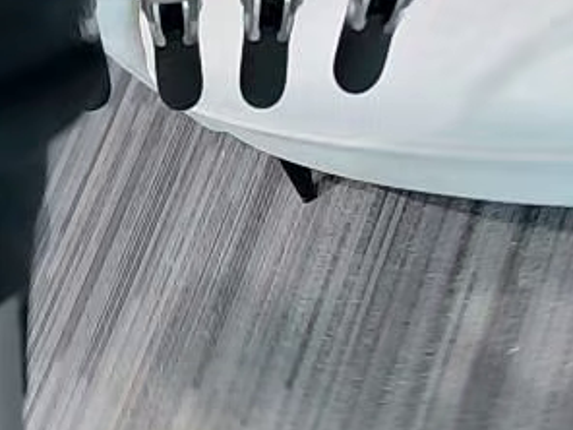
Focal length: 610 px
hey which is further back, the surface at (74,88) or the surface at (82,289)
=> surface at (82,289)
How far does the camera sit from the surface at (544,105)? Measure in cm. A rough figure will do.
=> 31
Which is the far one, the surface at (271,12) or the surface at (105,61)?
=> surface at (271,12)
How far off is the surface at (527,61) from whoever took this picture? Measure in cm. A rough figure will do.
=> 31
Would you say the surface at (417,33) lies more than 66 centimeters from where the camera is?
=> no
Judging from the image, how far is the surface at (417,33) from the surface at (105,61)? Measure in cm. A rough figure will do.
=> 28
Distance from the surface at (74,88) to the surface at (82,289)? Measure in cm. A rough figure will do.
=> 79
